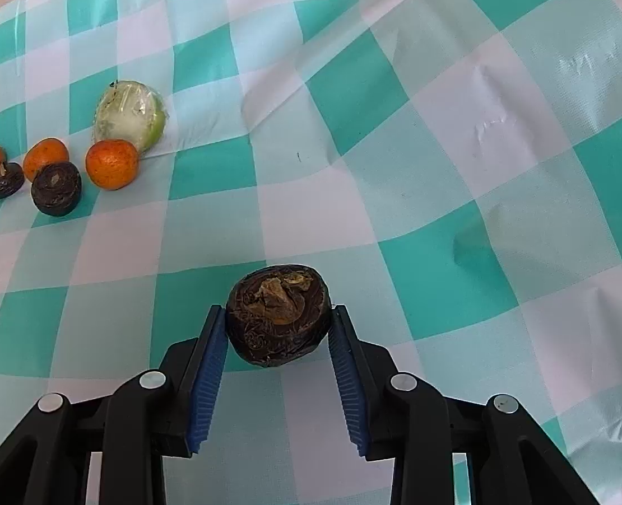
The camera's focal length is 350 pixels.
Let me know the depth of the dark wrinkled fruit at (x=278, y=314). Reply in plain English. Estimated at 0.112m.
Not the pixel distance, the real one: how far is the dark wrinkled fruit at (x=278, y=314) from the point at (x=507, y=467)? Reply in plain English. About 0.083m apart.
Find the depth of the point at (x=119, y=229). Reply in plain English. 0.186m.
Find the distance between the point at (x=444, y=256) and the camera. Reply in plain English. It's 0.165m away.
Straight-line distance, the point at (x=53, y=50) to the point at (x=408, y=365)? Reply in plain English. My estimate is 0.401m.
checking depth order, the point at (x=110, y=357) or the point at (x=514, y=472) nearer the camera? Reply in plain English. Pretty sure it's the point at (x=514, y=472).
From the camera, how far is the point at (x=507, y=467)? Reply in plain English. 0.052m, roughly.
